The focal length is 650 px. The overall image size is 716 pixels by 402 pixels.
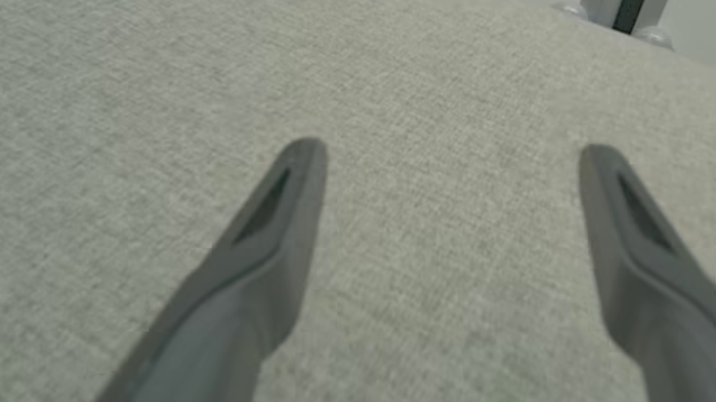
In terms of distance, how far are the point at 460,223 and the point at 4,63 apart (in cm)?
12.9

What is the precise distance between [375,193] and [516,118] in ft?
0.190

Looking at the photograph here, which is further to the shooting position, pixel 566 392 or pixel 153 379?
pixel 566 392

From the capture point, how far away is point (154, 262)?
0.136m

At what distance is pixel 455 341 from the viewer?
0.126m

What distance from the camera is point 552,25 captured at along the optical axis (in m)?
0.254

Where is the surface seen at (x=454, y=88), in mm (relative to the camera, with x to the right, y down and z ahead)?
(30, -35, 196)

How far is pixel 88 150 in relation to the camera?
0.158m

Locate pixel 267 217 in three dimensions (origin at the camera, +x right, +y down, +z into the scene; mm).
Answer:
(-12, 2, 93)

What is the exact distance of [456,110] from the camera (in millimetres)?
185

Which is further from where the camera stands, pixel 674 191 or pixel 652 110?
pixel 652 110

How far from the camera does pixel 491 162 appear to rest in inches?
6.61

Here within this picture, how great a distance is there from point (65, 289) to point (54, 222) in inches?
0.73

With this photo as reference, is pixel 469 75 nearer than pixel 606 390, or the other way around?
pixel 606 390

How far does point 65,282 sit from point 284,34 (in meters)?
0.107

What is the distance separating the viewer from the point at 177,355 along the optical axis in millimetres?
73

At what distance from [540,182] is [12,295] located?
117 millimetres

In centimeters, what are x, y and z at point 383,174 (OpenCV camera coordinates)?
(0.6, -0.7, 16.1)

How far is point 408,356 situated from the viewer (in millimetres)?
124

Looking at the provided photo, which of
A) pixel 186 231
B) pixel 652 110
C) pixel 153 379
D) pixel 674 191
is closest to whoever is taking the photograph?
pixel 153 379

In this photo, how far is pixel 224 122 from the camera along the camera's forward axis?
17.1 centimetres

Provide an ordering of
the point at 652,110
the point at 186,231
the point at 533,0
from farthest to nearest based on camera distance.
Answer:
the point at 533,0 → the point at 652,110 → the point at 186,231

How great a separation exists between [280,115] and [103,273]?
62 mm
